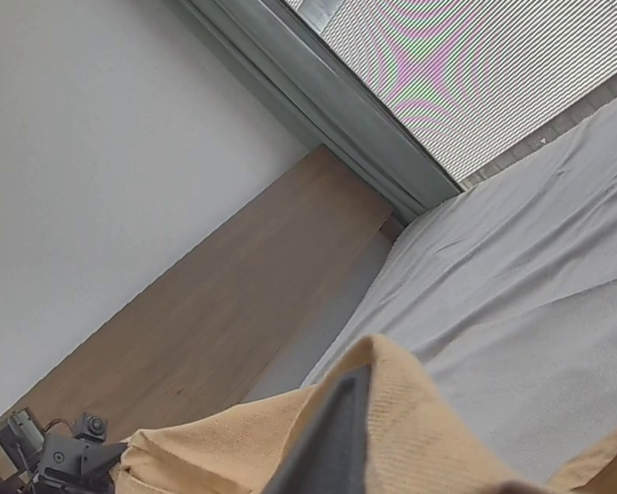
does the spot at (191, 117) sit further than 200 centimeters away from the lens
Nope
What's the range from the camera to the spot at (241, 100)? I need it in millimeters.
It's 1553 millimeters away.
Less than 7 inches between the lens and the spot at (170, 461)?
Nope
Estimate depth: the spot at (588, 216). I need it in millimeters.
585 millimeters, roughly.
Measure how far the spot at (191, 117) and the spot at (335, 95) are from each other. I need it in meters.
Around 0.541 meters.
